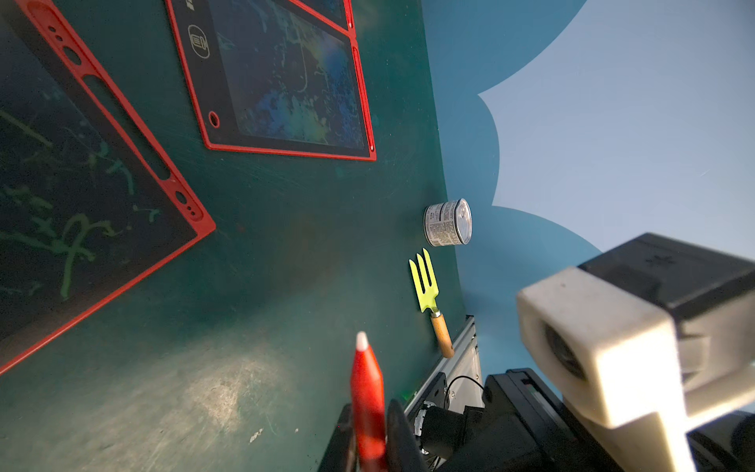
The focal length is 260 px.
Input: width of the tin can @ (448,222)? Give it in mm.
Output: 87
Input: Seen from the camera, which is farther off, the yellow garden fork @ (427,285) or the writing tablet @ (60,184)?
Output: yellow garden fork
